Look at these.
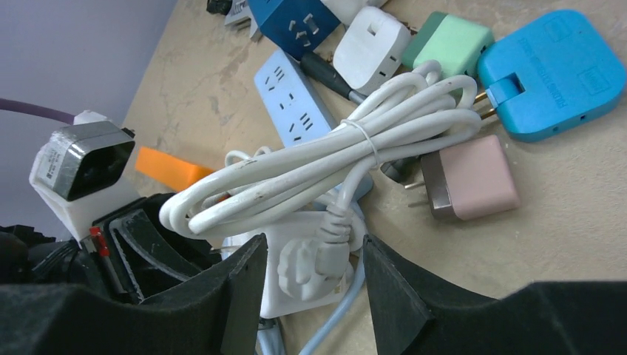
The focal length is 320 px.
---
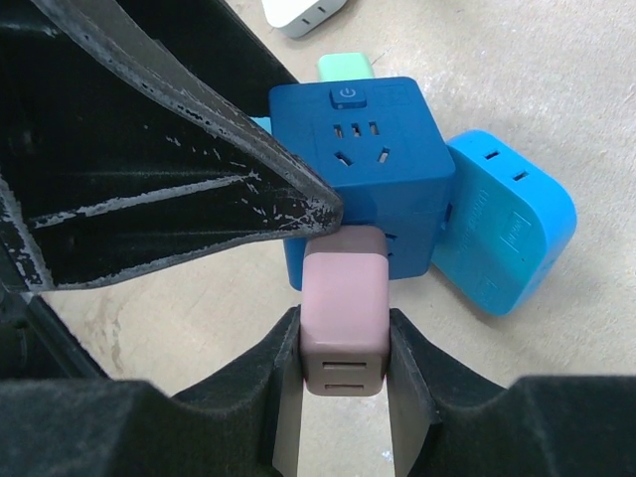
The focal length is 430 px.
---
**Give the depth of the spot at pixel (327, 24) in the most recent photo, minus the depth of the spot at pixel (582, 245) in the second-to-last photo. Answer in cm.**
10.6

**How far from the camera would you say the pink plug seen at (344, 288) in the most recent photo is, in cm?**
12.6

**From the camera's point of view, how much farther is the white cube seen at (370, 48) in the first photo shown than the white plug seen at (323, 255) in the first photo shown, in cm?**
7.6

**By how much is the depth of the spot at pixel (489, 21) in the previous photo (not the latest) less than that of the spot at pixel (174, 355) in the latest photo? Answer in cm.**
8.5

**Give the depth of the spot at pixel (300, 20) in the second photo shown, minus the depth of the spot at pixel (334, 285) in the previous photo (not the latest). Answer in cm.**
8.0

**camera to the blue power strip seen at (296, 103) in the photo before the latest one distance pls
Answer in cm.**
27.6

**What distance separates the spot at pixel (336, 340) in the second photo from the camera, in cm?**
11.6

